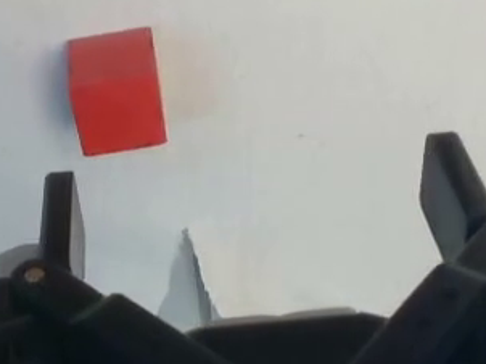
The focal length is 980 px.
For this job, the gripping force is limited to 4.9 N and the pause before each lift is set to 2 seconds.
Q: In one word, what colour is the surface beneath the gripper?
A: White
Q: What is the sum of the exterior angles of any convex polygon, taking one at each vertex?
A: The exterior angles of any convex polygon sum to 360 degrees.
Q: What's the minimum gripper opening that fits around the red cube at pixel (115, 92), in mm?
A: 50 mm
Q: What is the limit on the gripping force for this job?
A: The gripping force is limited to 4.9 N.
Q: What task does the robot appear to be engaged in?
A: Reaching for a block
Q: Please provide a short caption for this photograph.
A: An open black gripper hovers above a pale surface on which a red block rests.
